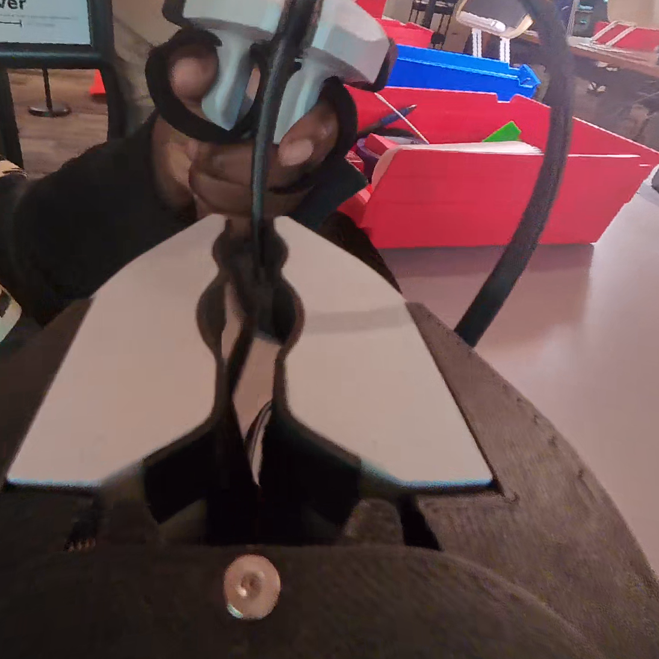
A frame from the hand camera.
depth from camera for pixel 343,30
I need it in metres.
~0.106 metres
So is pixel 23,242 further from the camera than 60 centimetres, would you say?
Nope
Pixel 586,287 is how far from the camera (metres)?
~0.481 metres
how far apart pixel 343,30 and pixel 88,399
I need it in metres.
~0.096 metres
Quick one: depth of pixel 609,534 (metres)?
~0.070 metres
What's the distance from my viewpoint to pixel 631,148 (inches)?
~20.0 inches
